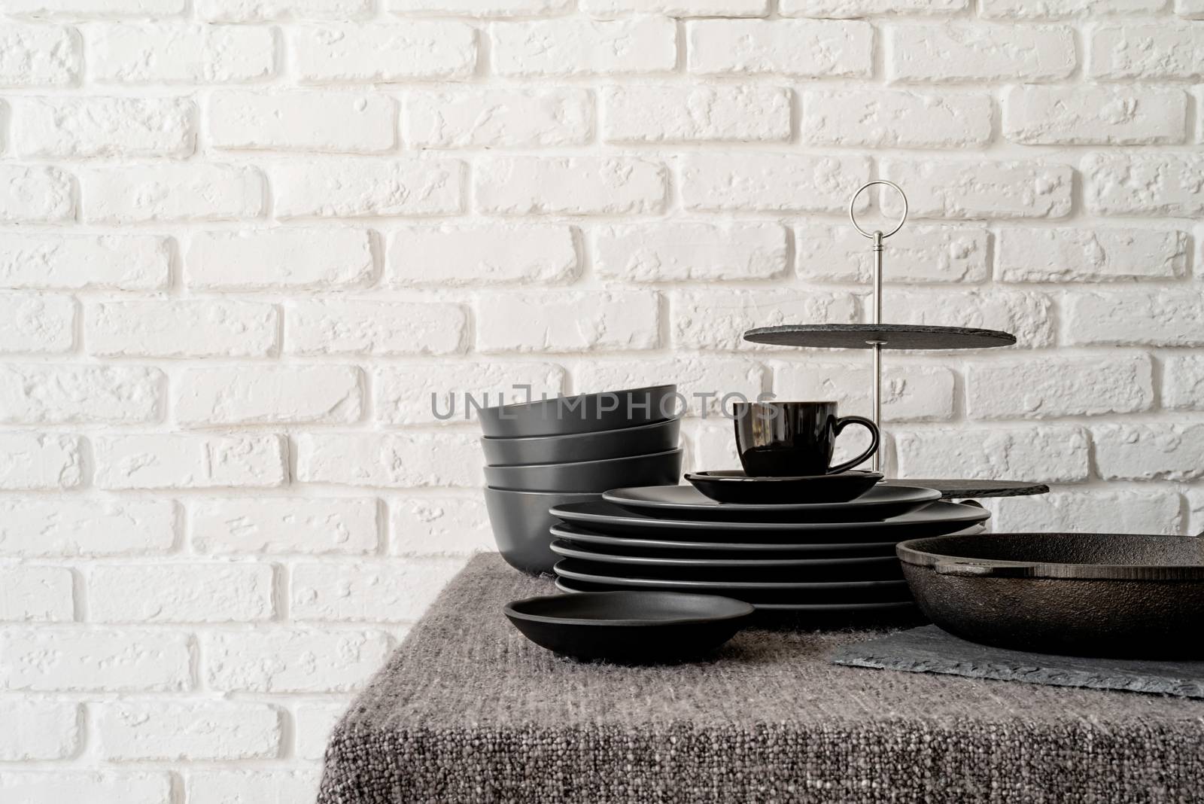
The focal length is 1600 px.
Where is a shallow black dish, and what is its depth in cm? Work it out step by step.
Location: (772, 532)
Opposite edges: (551, 510), (989, 518)
Apparent span = √((989 - 551)² + (518 - 510)²) = 438 px
True span ≈ 25.6 cm
Depth = focal length · true span / apparent span = 1600 · 25.6 / 438 = 93.5 cm
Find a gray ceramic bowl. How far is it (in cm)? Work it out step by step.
Location: (581, 412)
Opposite edges: (481, 424), (677, 402)
Apparent span = √((677 - 481)² + (424 - 402)²) = 197 px
True span ≈ 14.0 cm
Depth = focal length · true span / apparent span = 1600 · 14.0 / 197 = 113.7 cm
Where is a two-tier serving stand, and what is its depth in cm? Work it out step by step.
Location: (896, 341)
Opposite edges: (850, 199), (1004, 494)
Apparent span = √((1004 - 850)² + (494 - 199)²) = 333 px
True span ≈ 23.7 cm
Depth = focal length · true span / apparent span = 1600 · 23.7 / 333 = 113.9 cm
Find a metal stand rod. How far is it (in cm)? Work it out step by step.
Location: (878, 296)
Opposite edges: (876, 181), (878, 470)
Apparent span = √((878 - 876)² + (470 - 181)²) = 289 px
True span ≈ 24.1 cm
Depth = focal length · true span / apparent span = 1600 · 24.1 / 289 = 133.4 cm
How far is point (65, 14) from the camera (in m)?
1.514
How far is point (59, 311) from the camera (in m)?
1.504
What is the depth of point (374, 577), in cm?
150.0
